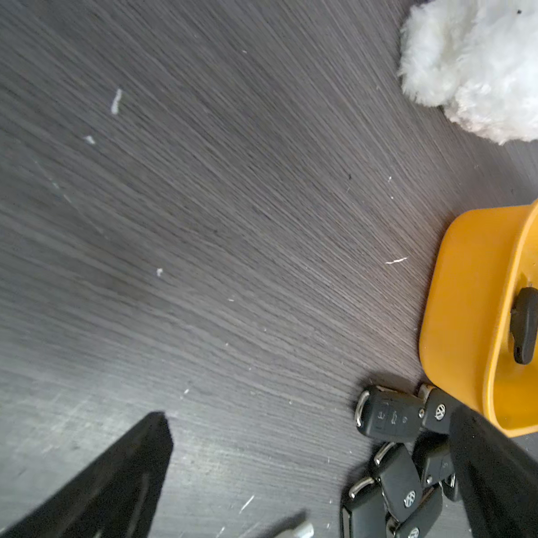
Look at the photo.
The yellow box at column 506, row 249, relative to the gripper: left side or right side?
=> right
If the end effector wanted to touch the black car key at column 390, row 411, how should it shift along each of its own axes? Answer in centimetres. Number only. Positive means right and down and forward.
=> [6.1, 10.1, 8.5]
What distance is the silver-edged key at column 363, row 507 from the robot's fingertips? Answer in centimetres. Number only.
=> 17.1
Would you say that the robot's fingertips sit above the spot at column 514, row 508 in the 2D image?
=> yes
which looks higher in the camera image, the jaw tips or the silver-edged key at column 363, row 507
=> the jaw tips
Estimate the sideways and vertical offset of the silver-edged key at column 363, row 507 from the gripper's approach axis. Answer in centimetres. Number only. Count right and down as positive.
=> [4.1, 15.6]
